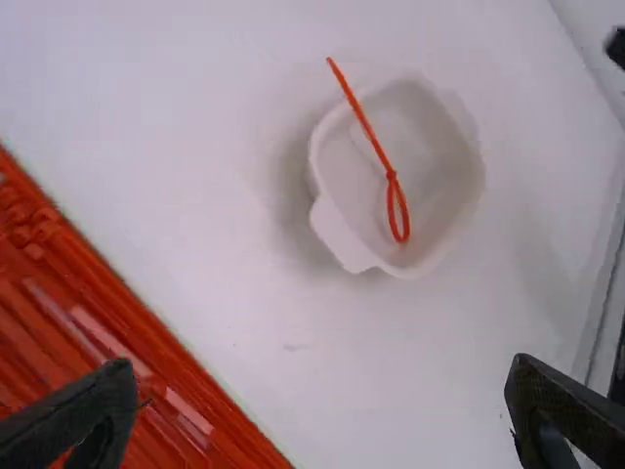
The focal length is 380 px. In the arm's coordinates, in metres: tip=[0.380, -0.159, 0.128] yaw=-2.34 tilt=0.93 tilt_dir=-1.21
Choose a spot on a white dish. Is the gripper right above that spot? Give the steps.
White dish: pixel (341, 239)
Where the gripper would land: (195, 378)
Error right in the image ≈ 0.082 m
Error up in the image ≈ 0.088 m
Image right, in the arm's axes = (cos(yaw), sin(yaw)) = (cos(-2.34), sin(-2.34)) = (-0.696, -0.718)
Image up, in the arm's axes = (-sin(yaw), cos(yaw)) = (0.718, -0.696)
Move = error right × image right + error up × image up = 0.082 × (-0.696, -0.718) + 0.088 × (0.718, -0.696) = (0.006, -0.120) m
Goal = tip + move = (0.380, -0.159) + (0.006, -0.120) = (0.386, -0.279) m
Distance to move = √(0.006² + (-0.120)²) = 0.120 m
Lined up (within 0.02 m)? 0.120 ≥ 0.02, so no
